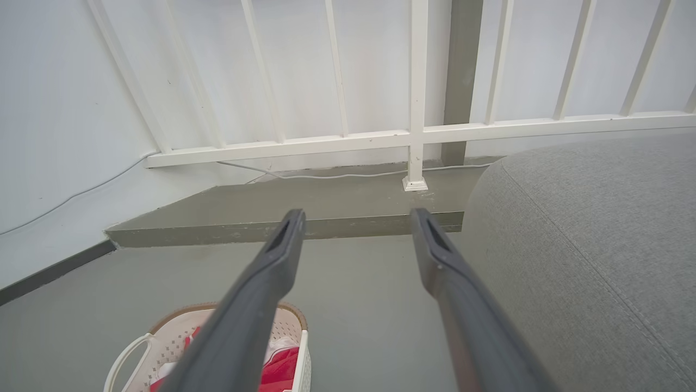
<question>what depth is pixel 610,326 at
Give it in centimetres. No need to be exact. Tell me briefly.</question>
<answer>The depth of pixel 610,326 is 22 cm.</answer>
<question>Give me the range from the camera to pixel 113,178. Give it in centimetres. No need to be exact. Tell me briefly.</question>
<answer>The camera sees pixel 113,178 at a depth of 81 cm.</answer>
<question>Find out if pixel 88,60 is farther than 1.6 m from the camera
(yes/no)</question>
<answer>no</answer>
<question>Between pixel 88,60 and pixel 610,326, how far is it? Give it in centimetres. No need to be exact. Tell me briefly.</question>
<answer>A straight line from pixel 610,326 to pixel 88,60 would be 114 cm long.</answer>
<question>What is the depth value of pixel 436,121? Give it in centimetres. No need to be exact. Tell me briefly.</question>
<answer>The depth of pixel 436,121 is 100 cm.</answer>
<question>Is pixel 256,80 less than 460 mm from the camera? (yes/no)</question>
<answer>no</answer>
